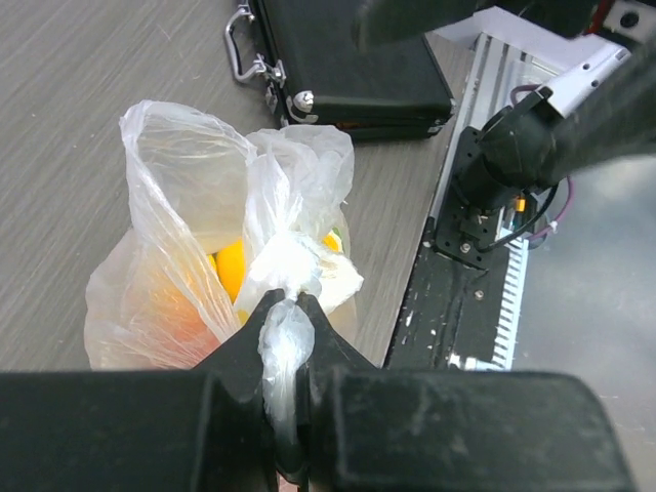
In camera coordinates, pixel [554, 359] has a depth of 49.7 centimeters.
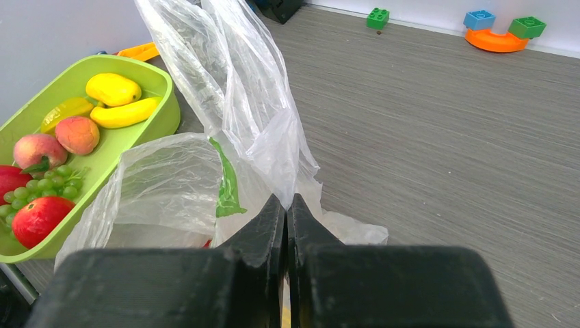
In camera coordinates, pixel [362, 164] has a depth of 42.8 centimeters.
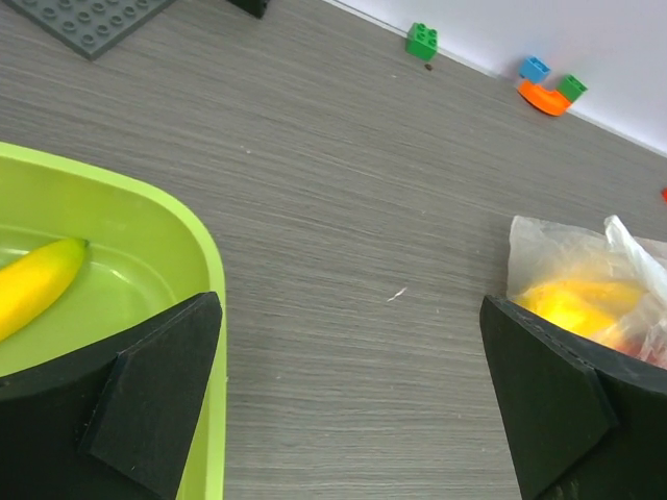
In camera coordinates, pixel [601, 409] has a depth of 7.5 centimeters.
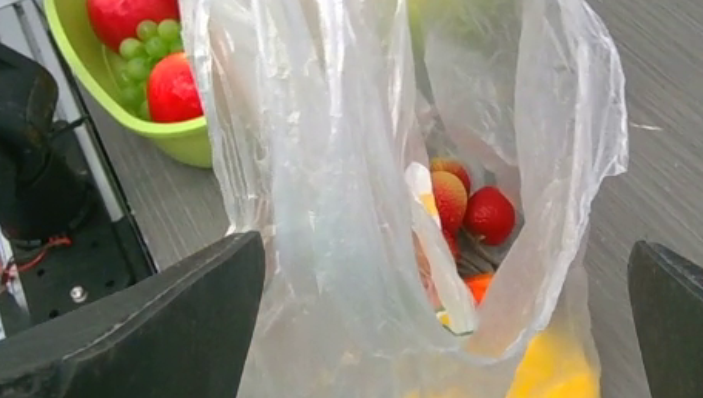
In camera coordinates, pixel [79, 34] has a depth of 60.4 centimeters.
